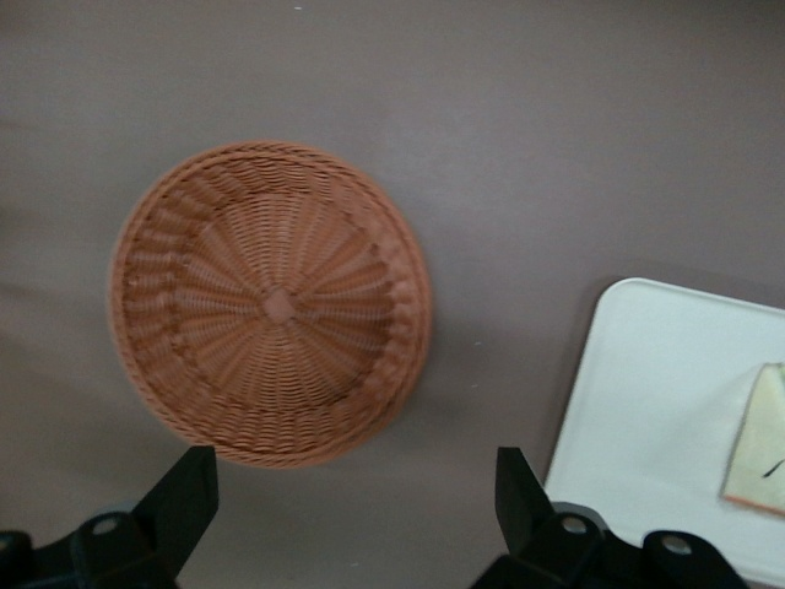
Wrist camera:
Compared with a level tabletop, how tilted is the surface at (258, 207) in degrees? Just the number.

3

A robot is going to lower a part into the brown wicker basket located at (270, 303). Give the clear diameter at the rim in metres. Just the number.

0.27

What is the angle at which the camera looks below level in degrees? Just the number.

82

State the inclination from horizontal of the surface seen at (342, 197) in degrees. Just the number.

57

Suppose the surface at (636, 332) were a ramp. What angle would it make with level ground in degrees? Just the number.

1

